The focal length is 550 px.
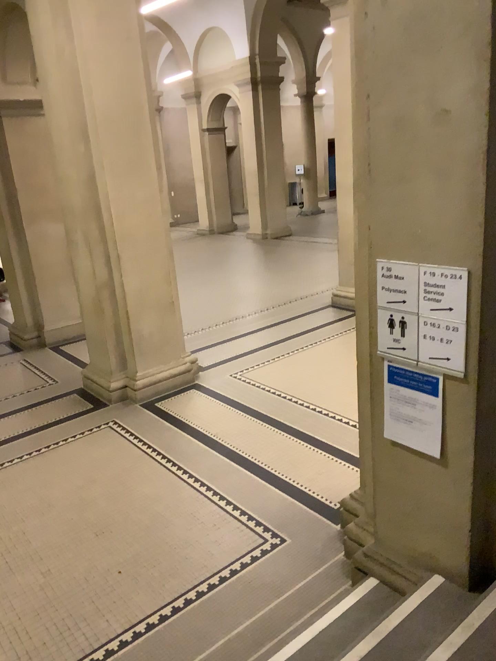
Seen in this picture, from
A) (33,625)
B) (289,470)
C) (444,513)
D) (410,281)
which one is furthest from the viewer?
(289,470)

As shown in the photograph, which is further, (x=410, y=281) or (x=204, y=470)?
(x=204, y=470)

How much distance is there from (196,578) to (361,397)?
1469mm

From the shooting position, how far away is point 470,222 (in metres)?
2.06

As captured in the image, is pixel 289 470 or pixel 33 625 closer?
pixel 33 625

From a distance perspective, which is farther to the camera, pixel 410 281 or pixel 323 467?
pixel 323 467

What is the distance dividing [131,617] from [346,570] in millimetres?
1201

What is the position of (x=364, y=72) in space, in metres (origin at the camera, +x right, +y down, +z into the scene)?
(0.49, -1.05, 2.29)

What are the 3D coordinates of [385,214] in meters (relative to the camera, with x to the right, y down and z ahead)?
(0.59, -0.47, 2.35)

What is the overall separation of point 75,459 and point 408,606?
302cm

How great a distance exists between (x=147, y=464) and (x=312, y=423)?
1.49 metres

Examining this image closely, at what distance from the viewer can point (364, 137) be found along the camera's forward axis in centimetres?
237

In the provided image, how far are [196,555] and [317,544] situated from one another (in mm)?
751

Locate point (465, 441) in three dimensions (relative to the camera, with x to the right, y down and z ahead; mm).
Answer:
(923, 501, 2314)

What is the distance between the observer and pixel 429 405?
2.41m

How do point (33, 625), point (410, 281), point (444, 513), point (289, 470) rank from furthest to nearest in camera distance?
point (289, 470)
point (33, 625)
point (444, 513)
point (410, 281)

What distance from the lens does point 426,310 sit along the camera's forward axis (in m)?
2.30

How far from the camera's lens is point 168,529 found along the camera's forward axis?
3.61m

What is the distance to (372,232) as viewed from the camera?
242 cm

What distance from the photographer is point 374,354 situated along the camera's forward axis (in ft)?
8.55

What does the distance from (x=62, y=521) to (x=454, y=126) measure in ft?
11.2

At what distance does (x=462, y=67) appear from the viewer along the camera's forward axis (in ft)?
6.33

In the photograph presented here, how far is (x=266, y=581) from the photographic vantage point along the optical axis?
311 cm
